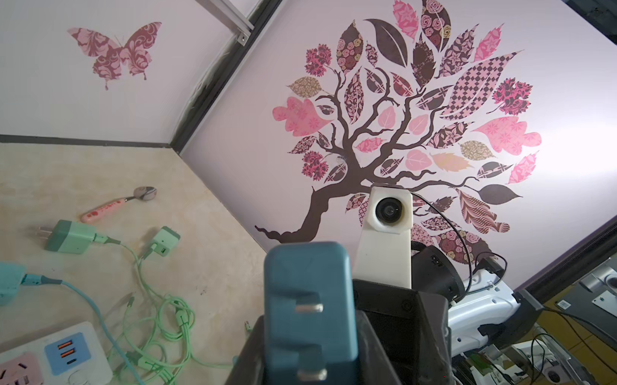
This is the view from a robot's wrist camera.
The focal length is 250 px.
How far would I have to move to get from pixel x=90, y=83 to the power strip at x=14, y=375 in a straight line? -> 52.5 cm.
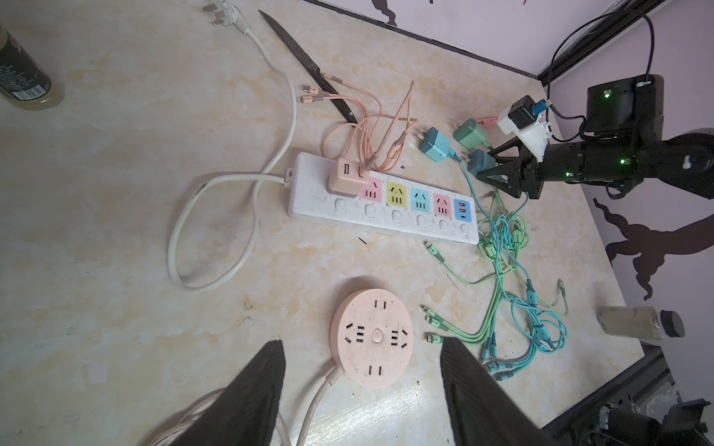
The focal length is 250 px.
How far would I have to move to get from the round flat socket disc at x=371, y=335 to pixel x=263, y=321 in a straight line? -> 12.3 cm.
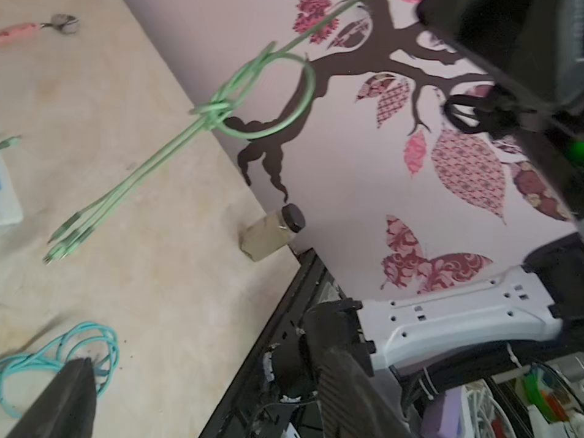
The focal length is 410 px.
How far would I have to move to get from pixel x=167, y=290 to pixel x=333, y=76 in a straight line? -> 49.9 cm.
